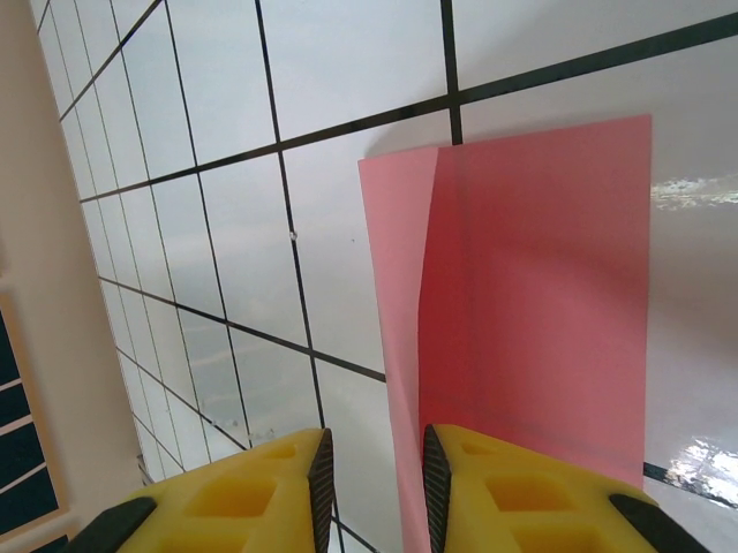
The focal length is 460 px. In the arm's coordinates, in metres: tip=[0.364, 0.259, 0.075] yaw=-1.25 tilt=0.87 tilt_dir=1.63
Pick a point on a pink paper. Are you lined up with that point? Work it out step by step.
Pink paper: pixel (524, 336)
Going straight down, the gripper lands at: (538, 360)
Offset right in the picture: about -0.004 m
Offset up in the picture: about 0.006 m
Picture right, in the arm's axes = (cos(yaw), sin(yaw)) = (cos(-1.25), sin(-1.25)) = (0.315, -0.949)
Picture up, in the arm's axes = (-sin(yaw), cos(yaw)) = (0.949, 0.315)
Move = offset right * picture right + offset up * picture up = -0.004 * (0.315, -0.949) + 0.006 * (0.949, 0.315) = (0.004, 0.006) m
New position = tip + move = (0.364, 0.259) + (0.004, 0.006) = (0.368, 0.265) m
Length of the move = sqrt(0.004^2 + 0.006^2) = 0.007 m
Lined up (within 0.02 m)? 0.007 < 0.02, so yes
